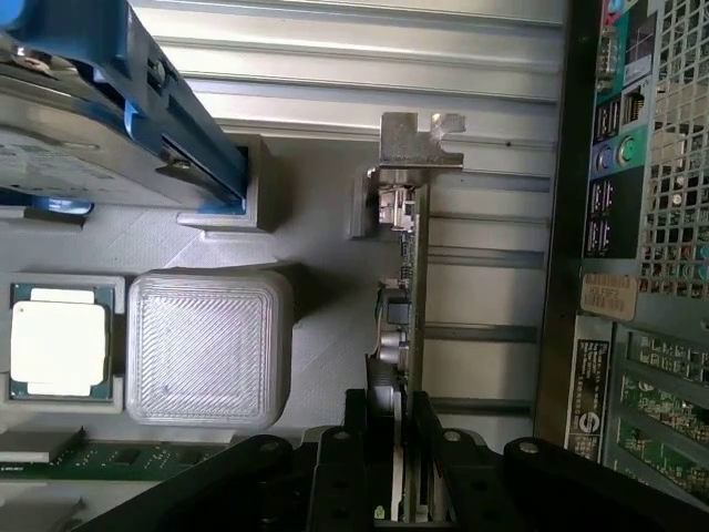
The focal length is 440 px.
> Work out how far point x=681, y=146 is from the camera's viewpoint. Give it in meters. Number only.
0.149
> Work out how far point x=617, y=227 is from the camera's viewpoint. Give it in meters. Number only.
0.181
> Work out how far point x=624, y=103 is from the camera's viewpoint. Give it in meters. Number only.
0.181
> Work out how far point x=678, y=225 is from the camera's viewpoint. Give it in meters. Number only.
0.148
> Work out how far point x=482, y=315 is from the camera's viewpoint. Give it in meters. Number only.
0.224
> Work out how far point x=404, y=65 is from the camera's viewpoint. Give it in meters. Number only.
0.219
